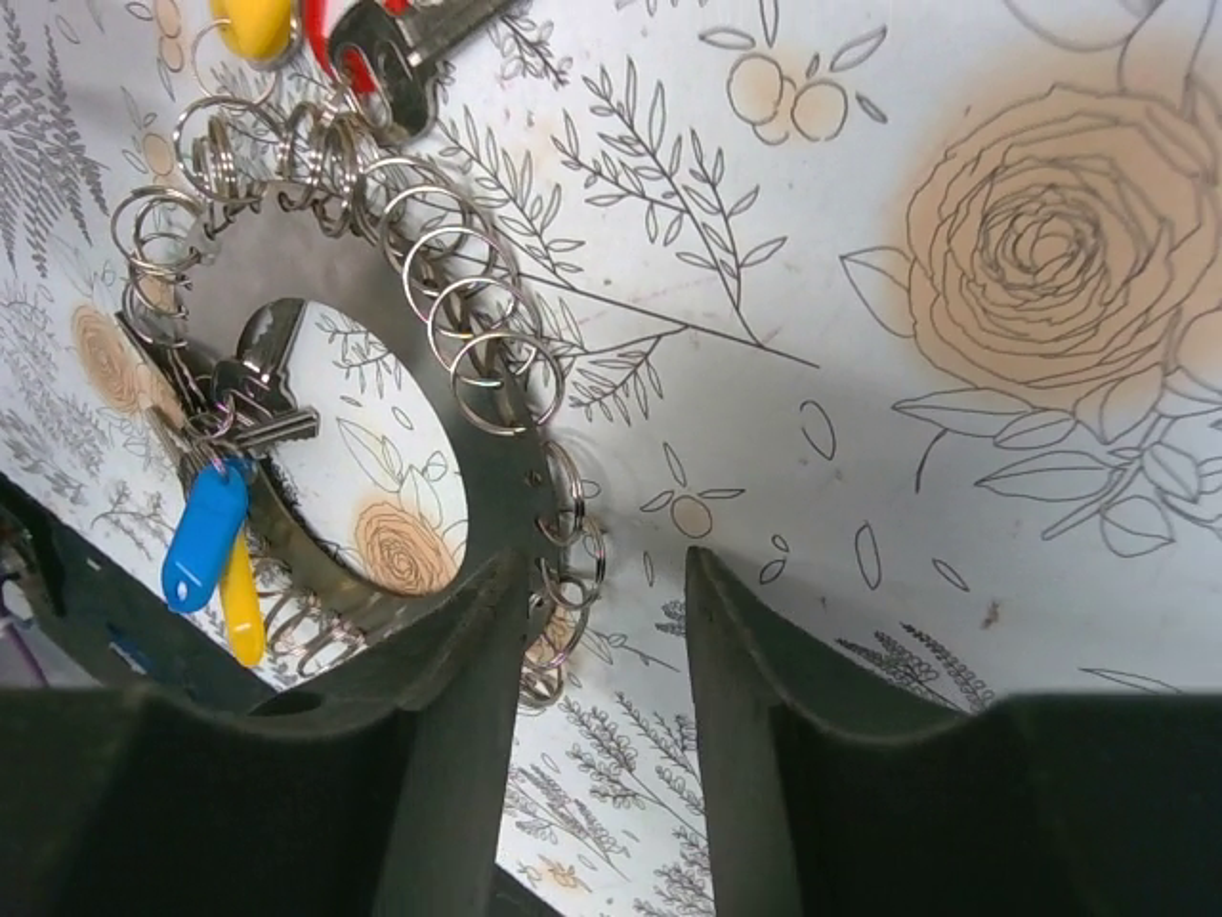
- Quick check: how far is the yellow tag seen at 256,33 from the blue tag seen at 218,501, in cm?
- 12.9 centimeters
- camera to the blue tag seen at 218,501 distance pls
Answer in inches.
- 8.7 inches
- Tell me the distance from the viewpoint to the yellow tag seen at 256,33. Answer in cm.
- 15.3 centimeters
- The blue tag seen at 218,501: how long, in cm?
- 5.0 centimeters
